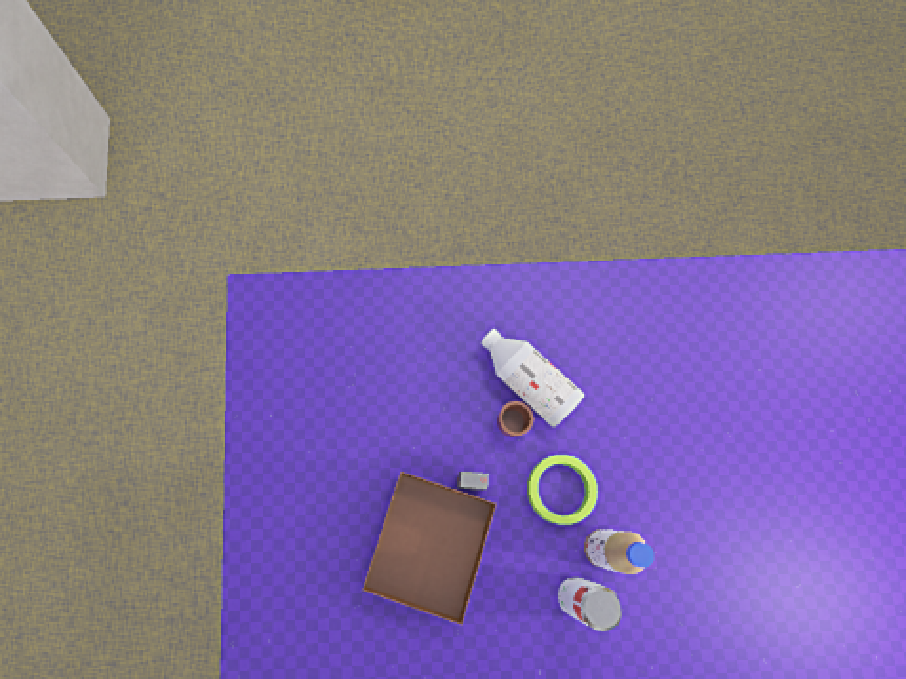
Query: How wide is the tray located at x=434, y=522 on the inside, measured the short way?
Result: 14.1 cm
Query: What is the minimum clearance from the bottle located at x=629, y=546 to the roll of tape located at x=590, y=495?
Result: 2.6 cm
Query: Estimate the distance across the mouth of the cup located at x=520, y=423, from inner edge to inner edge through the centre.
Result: 4.2 cm
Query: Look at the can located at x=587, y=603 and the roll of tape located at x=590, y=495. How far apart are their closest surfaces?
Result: 7.5 cm
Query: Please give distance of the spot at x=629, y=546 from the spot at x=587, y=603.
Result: 8.9 cm
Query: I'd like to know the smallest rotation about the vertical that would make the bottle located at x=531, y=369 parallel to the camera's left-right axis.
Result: 43 degrees
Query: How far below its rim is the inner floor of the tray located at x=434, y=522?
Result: 4.1 cm
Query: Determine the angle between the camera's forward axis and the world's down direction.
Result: 15 degrees
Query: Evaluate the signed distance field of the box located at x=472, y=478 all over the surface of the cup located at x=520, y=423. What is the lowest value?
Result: 6.7 cm
